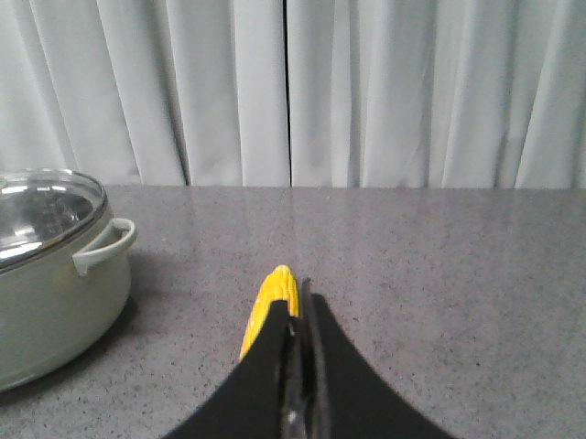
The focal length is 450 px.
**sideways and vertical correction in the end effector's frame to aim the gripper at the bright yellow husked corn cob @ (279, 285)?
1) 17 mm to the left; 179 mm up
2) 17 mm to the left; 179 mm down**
2

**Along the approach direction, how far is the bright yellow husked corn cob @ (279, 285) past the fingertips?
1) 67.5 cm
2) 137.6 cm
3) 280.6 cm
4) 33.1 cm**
4

